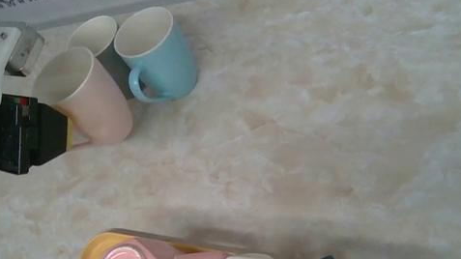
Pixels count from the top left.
Query: To blur out the pink mug at (91, 99) for privacy, which half of the image can stay sharp, right or left?
1) right
2) left
Result: 1) right
Query: If the wrist turned the camera away from the pink mug at (91, 99), would it be turning right or left?
1) right
2) left
Result: 1) right
